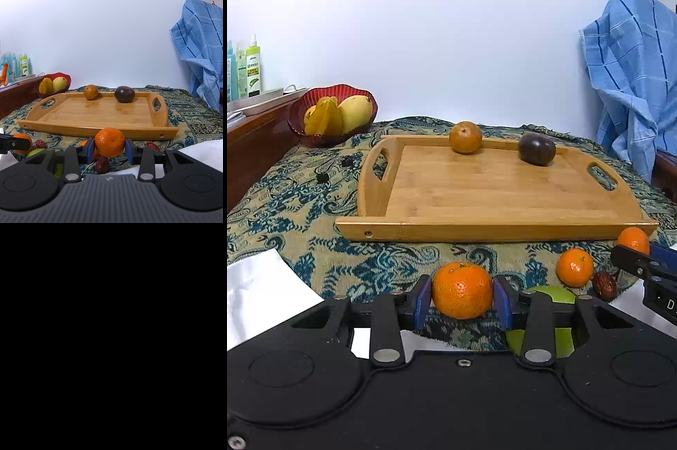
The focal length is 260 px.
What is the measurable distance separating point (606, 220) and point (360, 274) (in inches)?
10.43

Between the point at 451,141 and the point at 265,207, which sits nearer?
the point at 265,207

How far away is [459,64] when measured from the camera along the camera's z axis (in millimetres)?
666

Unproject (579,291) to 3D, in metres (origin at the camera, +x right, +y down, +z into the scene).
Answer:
(0.120, 0.064, 0.220)

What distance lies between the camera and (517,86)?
0.717 m

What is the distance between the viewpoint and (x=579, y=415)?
3.8cm

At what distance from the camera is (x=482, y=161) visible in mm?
401

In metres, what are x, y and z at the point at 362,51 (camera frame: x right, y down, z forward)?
(-0.273, -0.510, 0.609)

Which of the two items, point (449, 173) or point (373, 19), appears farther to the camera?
point (373, 19)

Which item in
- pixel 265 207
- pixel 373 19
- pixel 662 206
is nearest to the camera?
pixel 265 207

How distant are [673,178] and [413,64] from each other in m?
0.854

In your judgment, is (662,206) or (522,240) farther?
(662,206)

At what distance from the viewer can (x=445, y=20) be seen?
0.581 m

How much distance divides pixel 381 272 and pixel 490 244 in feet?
0.365

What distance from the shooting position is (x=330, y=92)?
564mm

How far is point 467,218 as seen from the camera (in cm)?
24.4

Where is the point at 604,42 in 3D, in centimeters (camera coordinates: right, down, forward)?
(50.7, -61.3, 59.0)

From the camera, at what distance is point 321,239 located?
24.7cm

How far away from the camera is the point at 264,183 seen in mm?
361

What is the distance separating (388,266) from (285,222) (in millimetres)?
156

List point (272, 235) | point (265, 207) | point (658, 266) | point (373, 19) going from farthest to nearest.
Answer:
point (373, 19) > point (265, 207) > point (272, 235) > point (658, 266)

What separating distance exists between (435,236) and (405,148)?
0.238 meters

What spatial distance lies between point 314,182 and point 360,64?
505 millimetres
